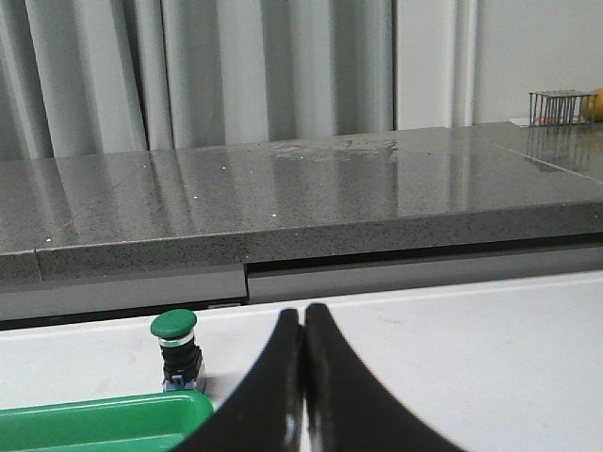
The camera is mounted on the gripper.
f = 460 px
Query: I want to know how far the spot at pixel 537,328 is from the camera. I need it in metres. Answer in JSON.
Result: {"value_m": 0.483}
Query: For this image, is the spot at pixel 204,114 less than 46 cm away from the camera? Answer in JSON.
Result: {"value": false}
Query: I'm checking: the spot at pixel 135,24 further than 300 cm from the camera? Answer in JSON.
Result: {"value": false}
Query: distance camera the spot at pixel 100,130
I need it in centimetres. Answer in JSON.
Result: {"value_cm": 111.1}
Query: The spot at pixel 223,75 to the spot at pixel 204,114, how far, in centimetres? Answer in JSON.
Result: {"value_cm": 10.3}
